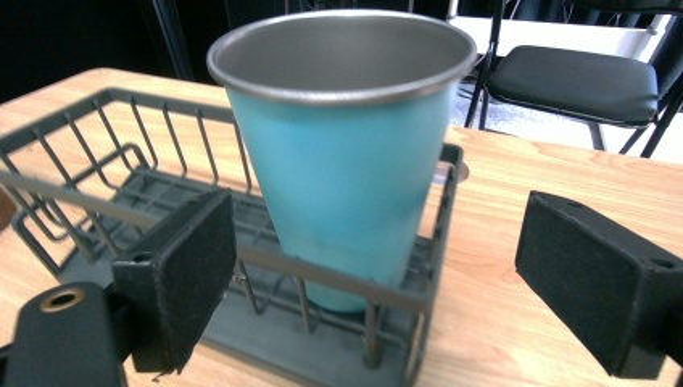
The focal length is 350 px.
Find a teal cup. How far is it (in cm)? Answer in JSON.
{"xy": [340, 78], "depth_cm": 15.6}
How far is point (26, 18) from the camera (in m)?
0.991
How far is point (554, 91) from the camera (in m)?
0.827
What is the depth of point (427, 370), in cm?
18.7
